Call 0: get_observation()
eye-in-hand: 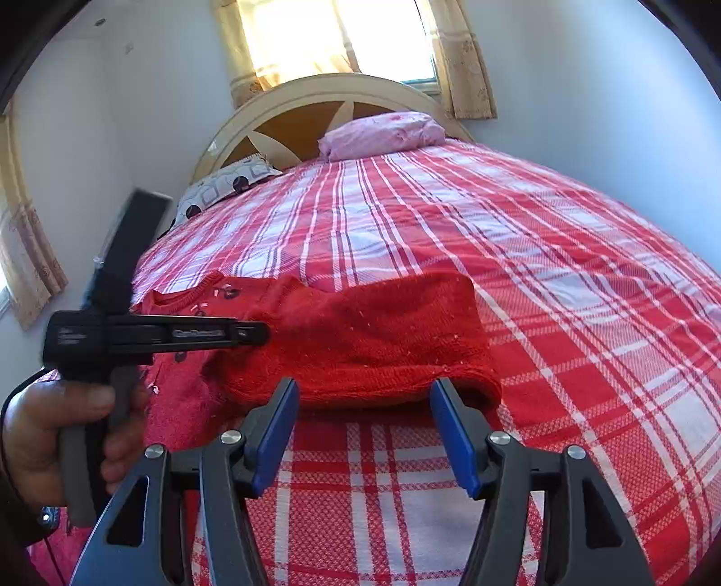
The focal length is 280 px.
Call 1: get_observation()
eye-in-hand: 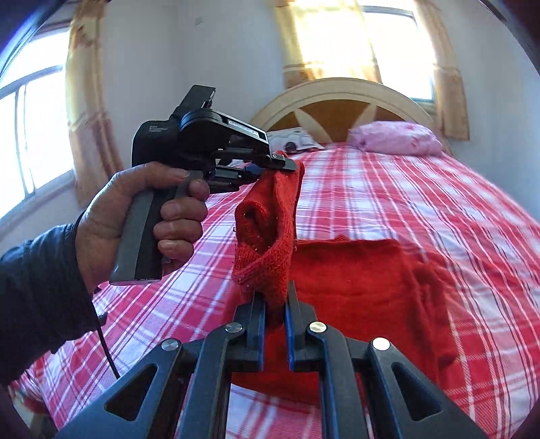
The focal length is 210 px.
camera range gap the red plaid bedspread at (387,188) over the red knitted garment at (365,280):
277mm
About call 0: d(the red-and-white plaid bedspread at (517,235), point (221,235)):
622mm
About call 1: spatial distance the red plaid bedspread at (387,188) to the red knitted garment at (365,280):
396mm
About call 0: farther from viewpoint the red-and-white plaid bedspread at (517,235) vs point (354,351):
the red-and-white plaid bedspread at (517,235)
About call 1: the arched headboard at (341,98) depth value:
1274mm
